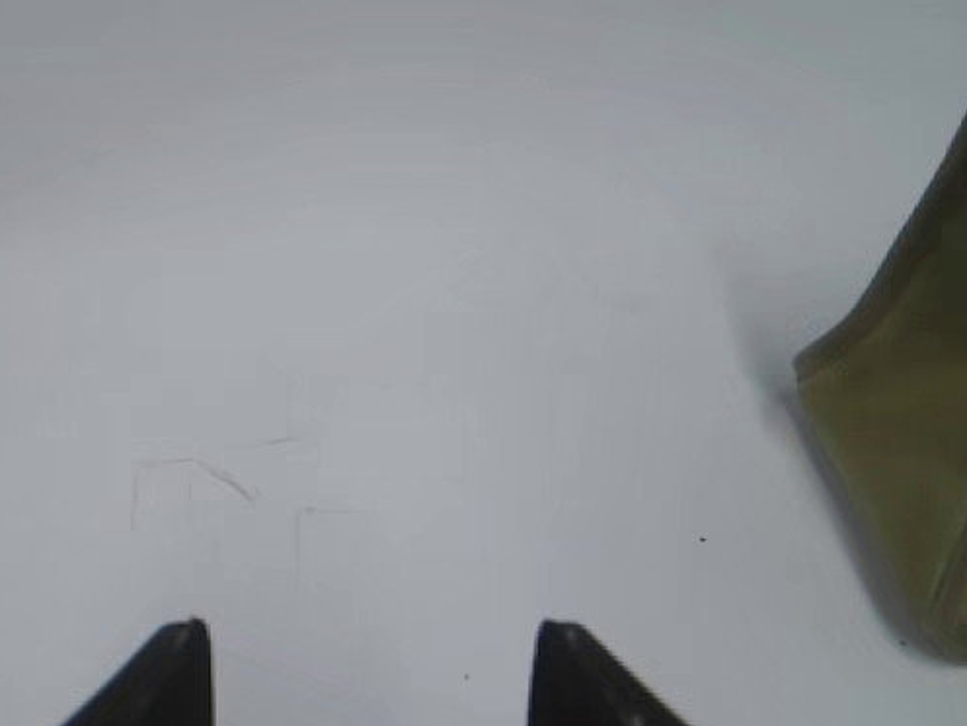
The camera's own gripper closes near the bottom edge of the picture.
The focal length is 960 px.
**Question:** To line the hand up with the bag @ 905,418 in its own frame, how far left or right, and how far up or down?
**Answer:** 21.1 centimetres right, 5.2 centimetres down

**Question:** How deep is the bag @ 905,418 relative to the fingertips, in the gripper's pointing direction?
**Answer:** 25.5 centimetres

